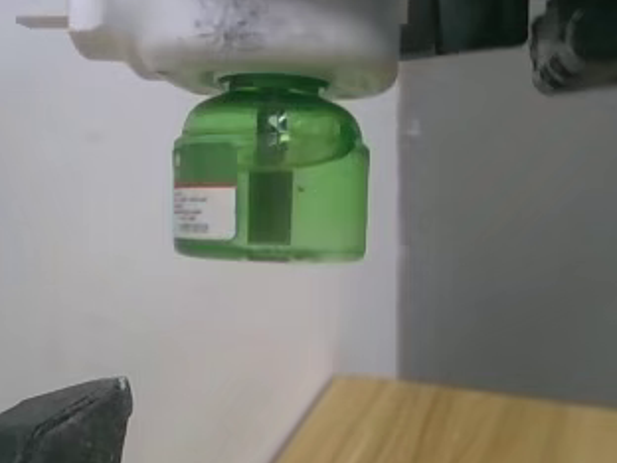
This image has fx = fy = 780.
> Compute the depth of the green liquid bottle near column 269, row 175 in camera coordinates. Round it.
6 inches
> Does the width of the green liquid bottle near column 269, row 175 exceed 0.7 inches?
yes
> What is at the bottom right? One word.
table
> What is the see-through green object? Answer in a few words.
a bottle of liquid
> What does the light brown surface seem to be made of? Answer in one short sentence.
It seems to be made of wood.
